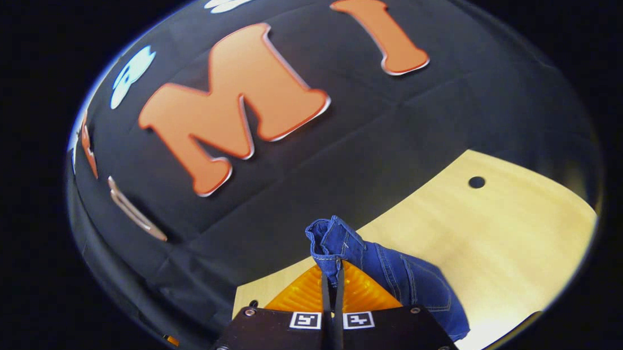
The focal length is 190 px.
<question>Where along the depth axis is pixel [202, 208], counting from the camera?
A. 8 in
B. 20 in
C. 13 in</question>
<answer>B</answer>
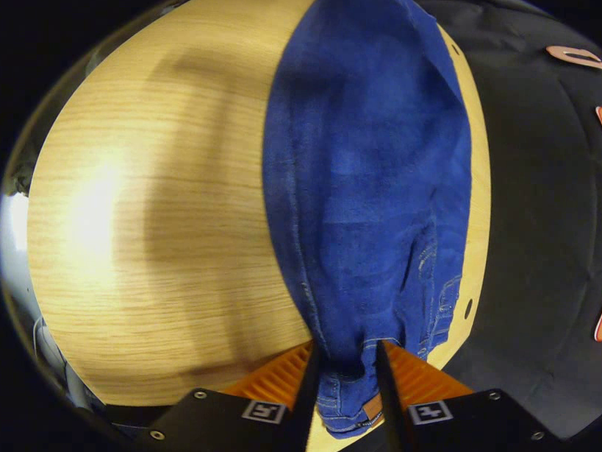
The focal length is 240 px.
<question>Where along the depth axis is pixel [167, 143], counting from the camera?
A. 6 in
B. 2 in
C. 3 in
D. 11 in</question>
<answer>C</answer>
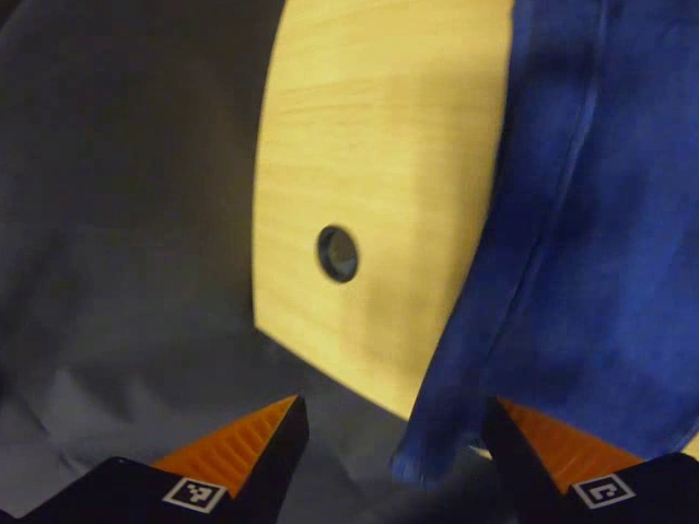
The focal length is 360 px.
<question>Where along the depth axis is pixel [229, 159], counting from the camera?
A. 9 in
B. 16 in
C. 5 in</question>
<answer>B</answer>
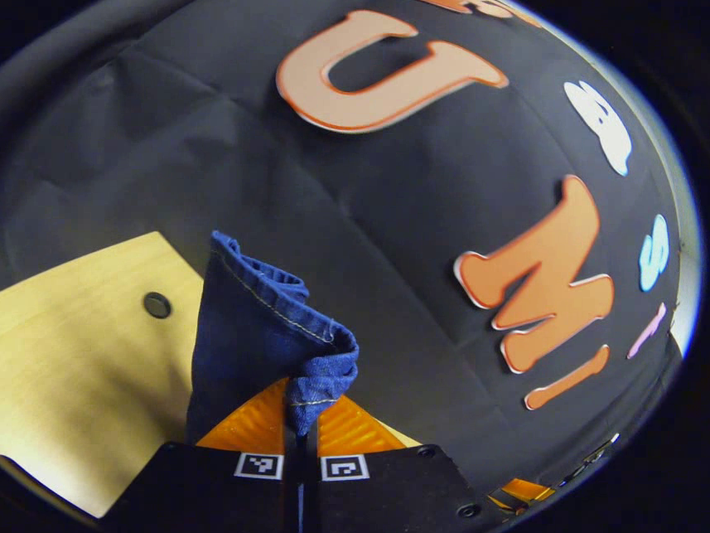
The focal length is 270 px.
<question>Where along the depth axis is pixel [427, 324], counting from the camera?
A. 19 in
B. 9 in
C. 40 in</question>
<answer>A</answer>
